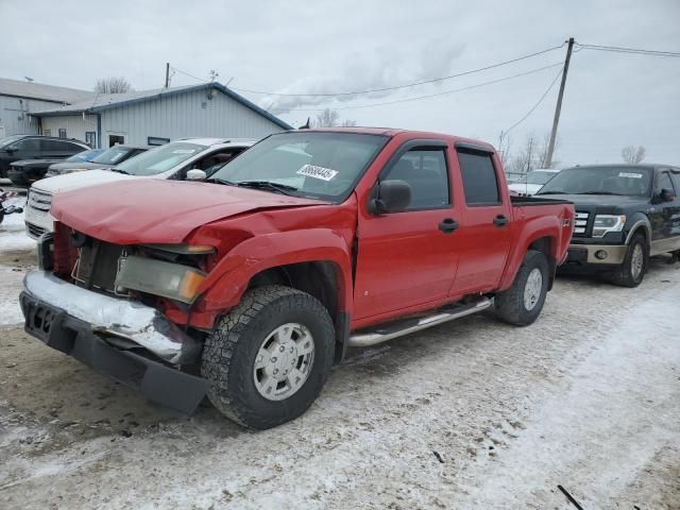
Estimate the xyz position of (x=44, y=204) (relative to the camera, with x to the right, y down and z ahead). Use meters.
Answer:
(-3.75, -0.64, 6.63)

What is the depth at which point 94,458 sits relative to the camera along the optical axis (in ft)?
8.86

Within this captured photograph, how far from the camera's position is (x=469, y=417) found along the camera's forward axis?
137 inches

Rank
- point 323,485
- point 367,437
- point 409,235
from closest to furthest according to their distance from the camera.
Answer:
point 323,485 → point 367,437 → point 409,235

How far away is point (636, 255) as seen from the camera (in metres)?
8.10

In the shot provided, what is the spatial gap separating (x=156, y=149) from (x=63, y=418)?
18.8 feet

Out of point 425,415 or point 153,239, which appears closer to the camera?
point 153,239

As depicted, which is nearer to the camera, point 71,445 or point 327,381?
point 71,445

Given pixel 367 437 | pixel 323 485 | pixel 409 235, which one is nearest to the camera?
pixel 323 485

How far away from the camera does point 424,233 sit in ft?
13.0

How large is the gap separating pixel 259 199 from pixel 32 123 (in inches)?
1343

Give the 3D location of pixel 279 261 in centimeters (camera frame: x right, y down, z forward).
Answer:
(-33, 4, 291)

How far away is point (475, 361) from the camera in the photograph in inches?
179

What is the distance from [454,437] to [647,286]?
21.8 ft

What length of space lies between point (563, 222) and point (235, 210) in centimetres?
452

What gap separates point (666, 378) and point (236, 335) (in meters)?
3.71

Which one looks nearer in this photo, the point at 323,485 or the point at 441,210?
the point at 323,485

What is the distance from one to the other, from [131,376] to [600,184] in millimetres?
8484

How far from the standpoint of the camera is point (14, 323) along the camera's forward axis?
459cm

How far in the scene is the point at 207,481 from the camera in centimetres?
258

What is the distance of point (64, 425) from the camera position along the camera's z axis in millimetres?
2992

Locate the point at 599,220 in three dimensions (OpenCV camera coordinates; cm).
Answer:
(387, -51, 779)

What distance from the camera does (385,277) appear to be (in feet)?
12.2
